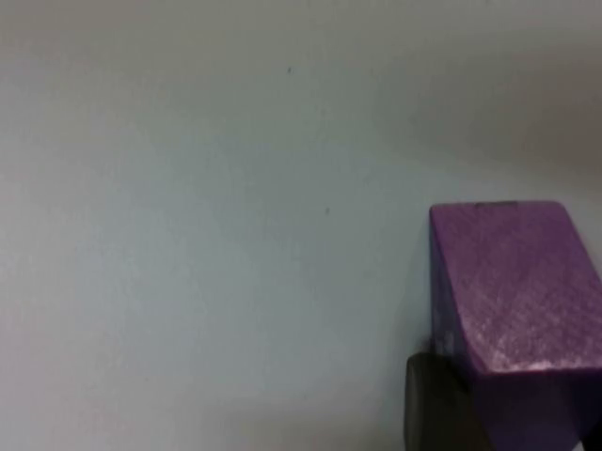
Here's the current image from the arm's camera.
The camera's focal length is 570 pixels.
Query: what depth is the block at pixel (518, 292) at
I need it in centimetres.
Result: 10.5 centimetres
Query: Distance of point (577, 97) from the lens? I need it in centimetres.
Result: 12.6 centimetres
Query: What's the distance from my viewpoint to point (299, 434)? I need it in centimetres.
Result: 12.9 centimetres
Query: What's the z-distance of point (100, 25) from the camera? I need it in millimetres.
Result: 120 millimetres
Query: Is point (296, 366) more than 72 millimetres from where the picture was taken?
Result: yes
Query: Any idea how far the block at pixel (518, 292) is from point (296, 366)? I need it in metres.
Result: 0.050 metres
